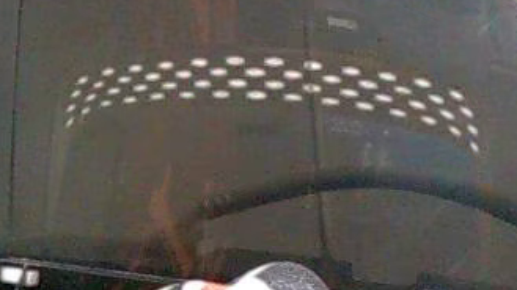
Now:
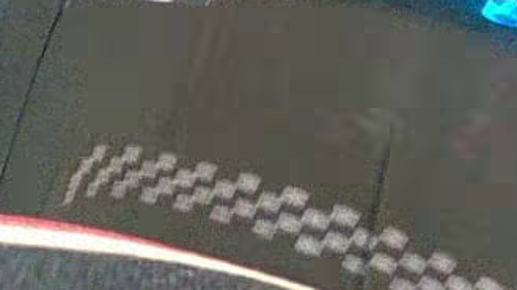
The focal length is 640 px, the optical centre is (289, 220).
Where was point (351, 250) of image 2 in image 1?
[286, 85]
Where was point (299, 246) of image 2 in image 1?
[249, 96]
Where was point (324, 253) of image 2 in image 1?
[269, 94]
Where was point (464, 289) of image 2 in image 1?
[371, 84]
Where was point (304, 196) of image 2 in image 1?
[241, 59]
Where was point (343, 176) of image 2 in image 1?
[265, 35]
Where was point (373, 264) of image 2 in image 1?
[305, 89]
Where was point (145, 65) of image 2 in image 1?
[98, 4]
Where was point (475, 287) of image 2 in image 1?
[378, 80]
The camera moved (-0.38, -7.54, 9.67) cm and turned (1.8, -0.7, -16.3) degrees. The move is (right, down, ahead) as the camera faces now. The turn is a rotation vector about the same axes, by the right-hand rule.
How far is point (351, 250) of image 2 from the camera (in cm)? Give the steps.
Match in image 1: (286, 85)
Lens distortion: small
With the camera's turn undone = (286, 85) rotated by (-1.8, 0.7, 16.3) degrees = (329, 111)
Parallax in y = 111 - 250 = -139 px
Pixels from centre = 111 - 220 = -109 px
Depth = (focal length × move down - pixels from centre × move ahead) / parallax = (640 × (-7.54) - (-109) × 9.67) / (-139) = (-4825.6 - (-1054.03)) / (-139) = -3771.57 / (-139) = 27.1 cm
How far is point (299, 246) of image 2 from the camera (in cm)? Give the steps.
Match in image 1: (249, 96)
Lens distortion: small
With the camera's turn undone = (249, 96) rotated by (-1.8, 0.7, 16.3) degrees = (290, 111)
Parallax in y = 111 - 246 = -135 px
Pixels from centre = 111 - 220 = -109 px
Depth = (focal length × move down - pixels from centre × move ahead) / parallax = (640 × (-7.54) - (-109) × 9.67) / (-135) = (-4825.6 - (-1054.03)) / (-135) = -3771.57 / (-135) = 27.9 cm
